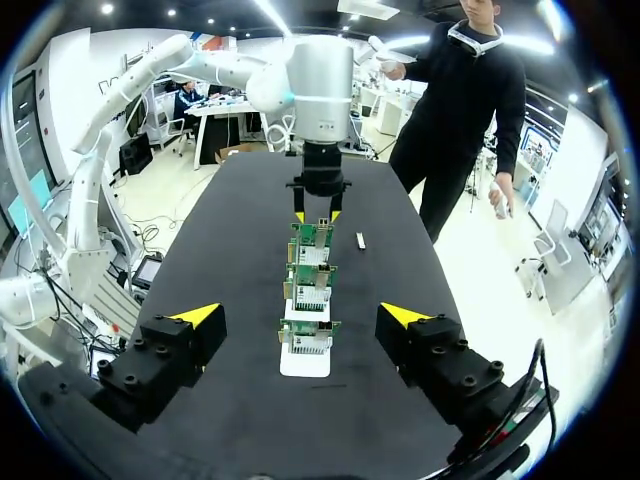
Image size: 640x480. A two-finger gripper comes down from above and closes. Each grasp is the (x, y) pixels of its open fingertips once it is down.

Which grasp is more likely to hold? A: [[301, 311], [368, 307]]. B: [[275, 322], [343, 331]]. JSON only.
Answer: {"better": "B", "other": "misses"}

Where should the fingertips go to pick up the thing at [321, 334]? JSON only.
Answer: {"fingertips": [[273, 330], [345, 329]]}

